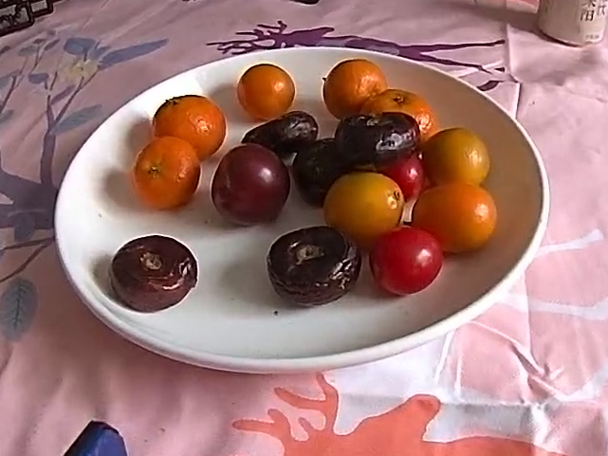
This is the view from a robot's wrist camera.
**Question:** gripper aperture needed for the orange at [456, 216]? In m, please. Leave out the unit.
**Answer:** 0.039

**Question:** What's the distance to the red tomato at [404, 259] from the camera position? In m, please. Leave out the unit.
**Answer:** 0.252

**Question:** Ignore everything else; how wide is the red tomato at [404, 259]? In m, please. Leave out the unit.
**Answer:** 0.032

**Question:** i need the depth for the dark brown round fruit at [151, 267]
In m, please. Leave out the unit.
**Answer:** 0.249

